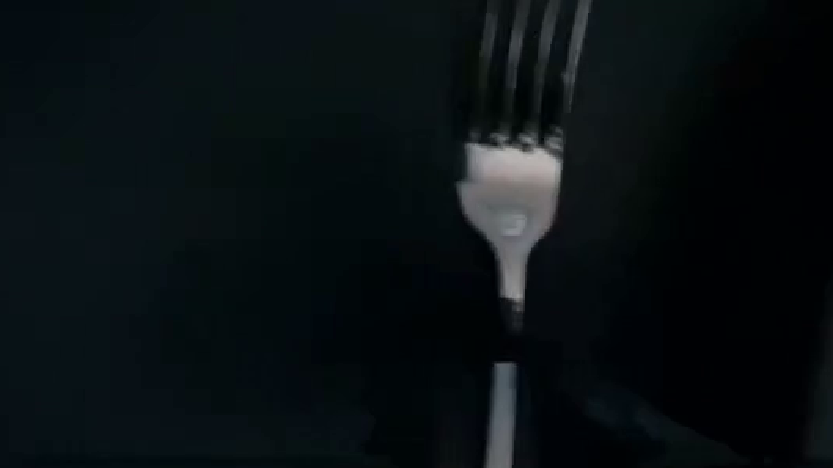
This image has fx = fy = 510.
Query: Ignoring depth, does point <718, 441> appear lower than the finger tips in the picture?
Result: yes
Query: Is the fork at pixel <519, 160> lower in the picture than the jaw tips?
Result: no
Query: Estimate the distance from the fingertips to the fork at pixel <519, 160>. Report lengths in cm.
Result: 4
